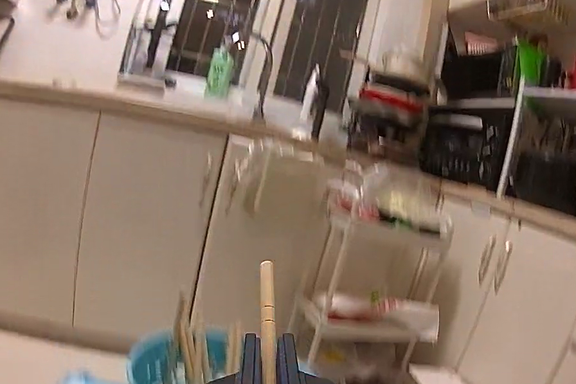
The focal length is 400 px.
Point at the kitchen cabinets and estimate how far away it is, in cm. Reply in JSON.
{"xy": [137, 214], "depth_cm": 110.1}
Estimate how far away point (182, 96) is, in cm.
155.4
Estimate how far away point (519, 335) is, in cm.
85.9
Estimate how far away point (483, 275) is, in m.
1.024
